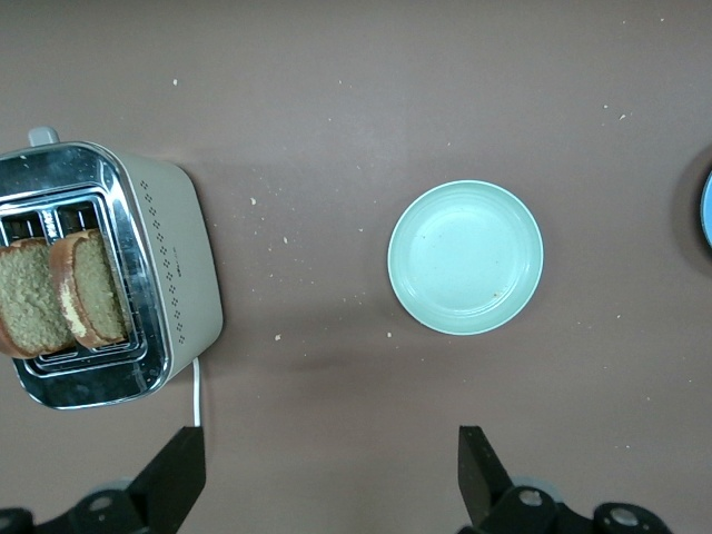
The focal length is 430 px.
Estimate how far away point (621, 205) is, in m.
0.556
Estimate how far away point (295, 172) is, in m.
0.553
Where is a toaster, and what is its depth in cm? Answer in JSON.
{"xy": [60, 188], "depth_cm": 37.8}
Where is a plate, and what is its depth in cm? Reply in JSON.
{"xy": [465, 249], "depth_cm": 55.8}
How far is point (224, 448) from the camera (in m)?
0.607
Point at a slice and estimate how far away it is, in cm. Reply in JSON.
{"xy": [33, 325], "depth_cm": 37.8}
